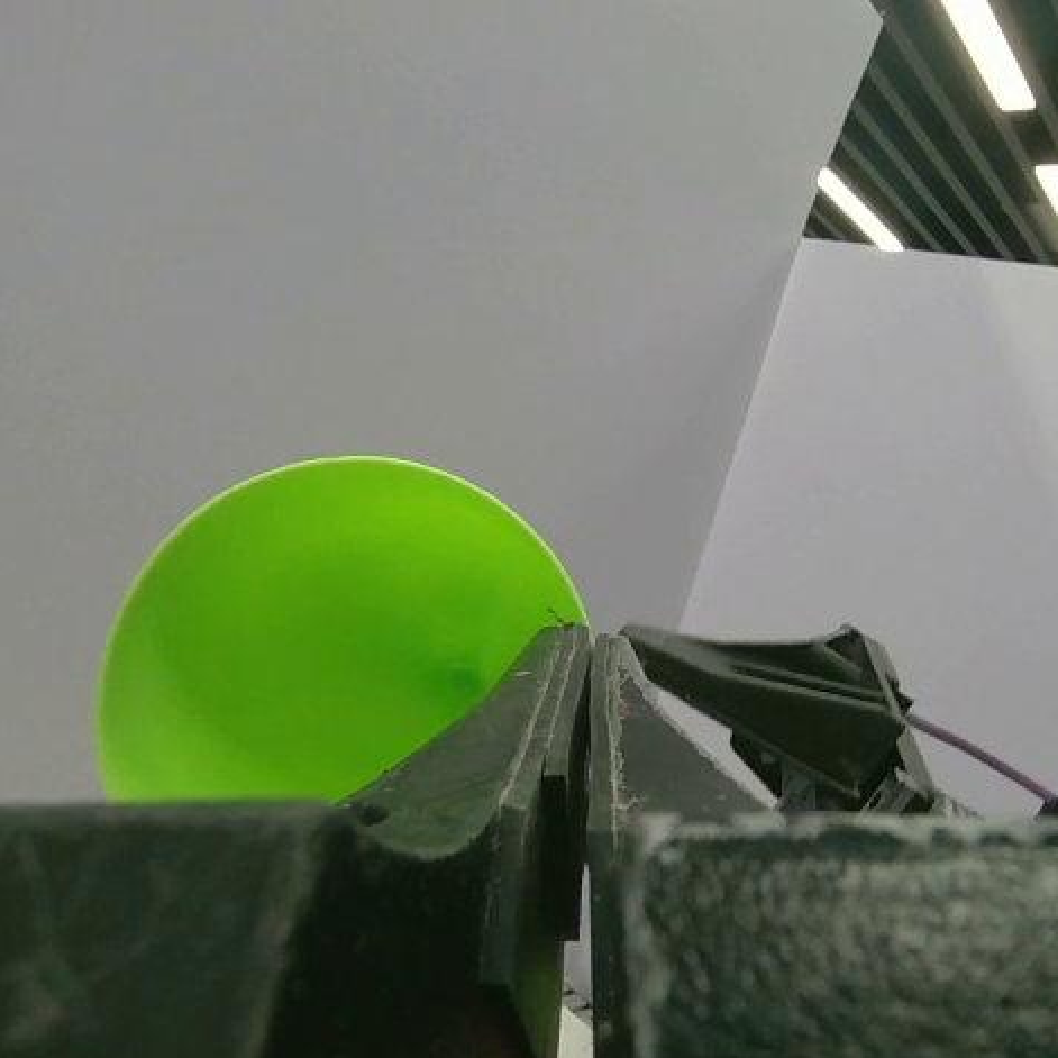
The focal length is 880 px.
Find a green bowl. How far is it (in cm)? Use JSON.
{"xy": [347, 600], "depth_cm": 17.0}
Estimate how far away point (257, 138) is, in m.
0.555
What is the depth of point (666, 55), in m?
0.778
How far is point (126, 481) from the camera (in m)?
0.566
